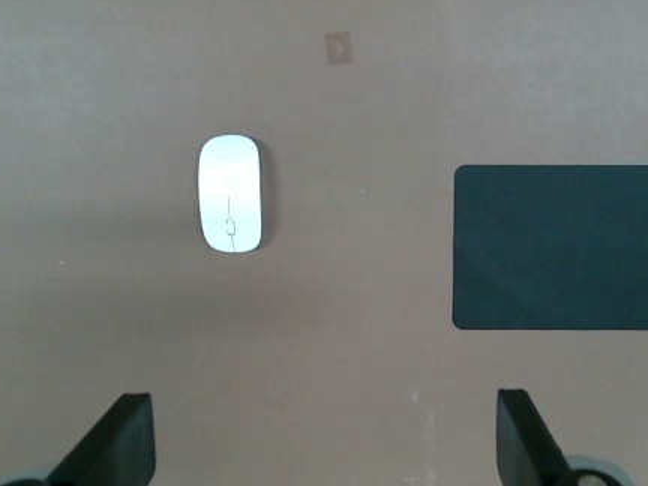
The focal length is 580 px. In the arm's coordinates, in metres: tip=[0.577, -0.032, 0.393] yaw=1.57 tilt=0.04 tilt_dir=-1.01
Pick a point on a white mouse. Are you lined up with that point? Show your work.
White mouse: pixel (228, 171)
Spot straight below the gripper: (367, 201)
Gap right in the image ≈ -0.132 m
Gap up in the image ≈ 0.032 m
Image right, in the arm's axes = (cos(yaw), sin(yaw)) = (cos(1.57), sin(1.57)) = (0.001, 1.000)
Image up, in the arm's axes = (-sin(yaw), cos(yaw)) = (-1.000, 0.001)
Move = gap right * image right + gap up * image up = -0.132 * (0.001, 1.000) + 0.032 * (-1.000, 0.001) = (-0.032, -0.132) m
Goal = tip + move = (0.577, -0.032) + (-0.032, -0.132) = (0.545, -0.164) m
Distance to move = sqrt((-0.032)^2 + (-0.132)^2) = 0.136 m
Lined up (within 0.02 m)? 0.136 >= 0.02, so no
